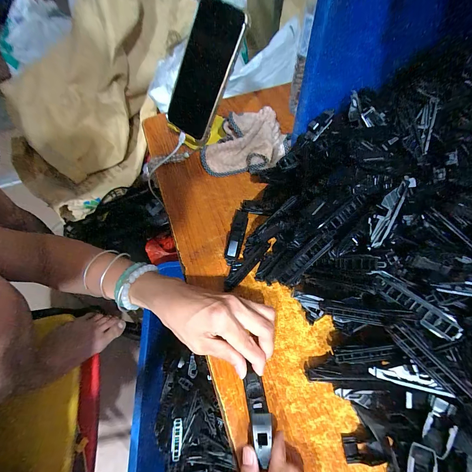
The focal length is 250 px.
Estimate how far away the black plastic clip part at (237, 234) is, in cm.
33.6
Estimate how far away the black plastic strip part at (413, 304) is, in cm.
23.2
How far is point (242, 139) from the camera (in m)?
0.367
